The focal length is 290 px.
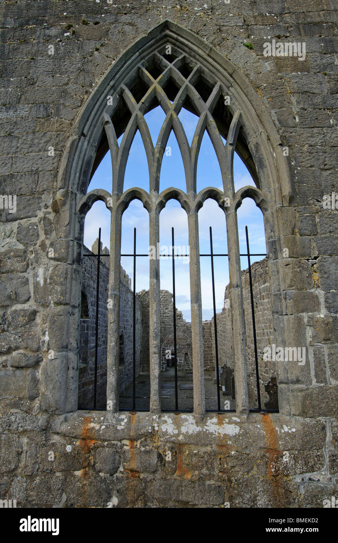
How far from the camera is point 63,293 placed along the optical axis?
99.3 inches

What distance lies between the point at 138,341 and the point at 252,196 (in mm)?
12891

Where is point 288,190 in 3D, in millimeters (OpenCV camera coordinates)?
(1094, -737, 2607)

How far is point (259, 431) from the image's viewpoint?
225cm

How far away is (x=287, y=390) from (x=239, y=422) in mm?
479

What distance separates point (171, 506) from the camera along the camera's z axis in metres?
2.11

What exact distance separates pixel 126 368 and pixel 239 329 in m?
9.09

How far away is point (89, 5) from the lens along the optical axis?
3170 millimetres

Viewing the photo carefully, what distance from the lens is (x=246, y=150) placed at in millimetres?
3324

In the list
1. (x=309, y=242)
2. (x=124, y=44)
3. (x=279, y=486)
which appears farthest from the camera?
(x=124, y=44)

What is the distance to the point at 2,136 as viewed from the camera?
2.86 meters

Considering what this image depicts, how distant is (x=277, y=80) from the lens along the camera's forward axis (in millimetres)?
2918

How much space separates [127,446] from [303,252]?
2.19 metres

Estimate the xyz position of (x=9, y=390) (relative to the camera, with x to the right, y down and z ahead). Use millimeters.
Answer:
(-1334, 997, 2393)

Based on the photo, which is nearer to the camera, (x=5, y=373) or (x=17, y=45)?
(x=5, y=373)

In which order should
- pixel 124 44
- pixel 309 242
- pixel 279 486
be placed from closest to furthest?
pixel 279 486, pixel 309 242, pixel 124 44

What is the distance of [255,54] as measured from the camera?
9.84ft

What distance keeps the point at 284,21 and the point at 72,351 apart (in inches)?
158

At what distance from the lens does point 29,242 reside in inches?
104

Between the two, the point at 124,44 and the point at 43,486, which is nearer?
the point at 43,486

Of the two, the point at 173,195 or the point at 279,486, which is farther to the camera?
the point at 173,195

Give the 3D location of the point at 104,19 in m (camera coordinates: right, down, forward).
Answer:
(-0.70, -2.74, 3.11)

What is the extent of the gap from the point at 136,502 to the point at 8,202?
109 inches
